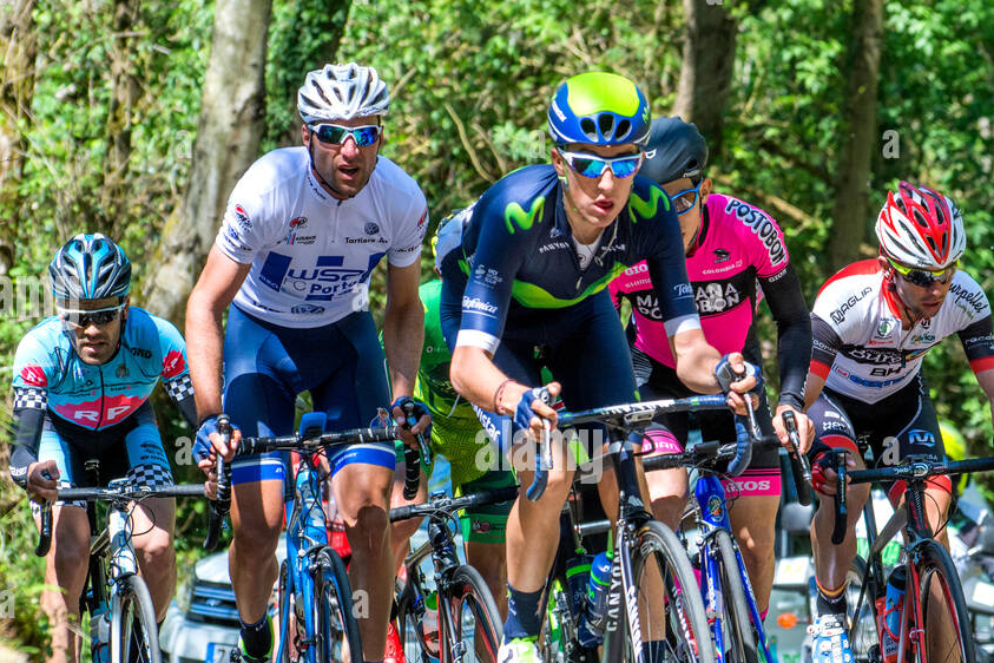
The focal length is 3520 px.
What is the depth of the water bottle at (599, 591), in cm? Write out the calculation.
Edges: (605, 552), (594, 639)
Real span ≈ 29.3 cm
Span in the image = √((605 − 594)² + (639 − 552)²) = 88 px
Distance = focal length × real span / span in the image = 3520 × 29.3 / 88 = 1172.0 cm
